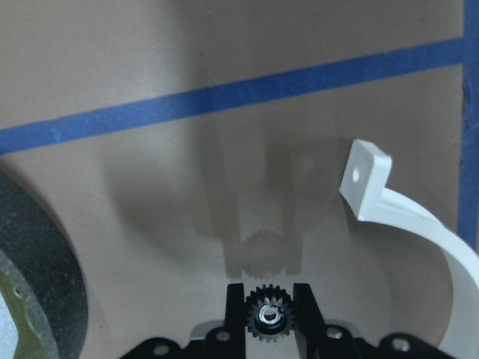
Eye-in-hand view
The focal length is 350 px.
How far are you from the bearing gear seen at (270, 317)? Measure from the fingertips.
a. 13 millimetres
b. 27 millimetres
a
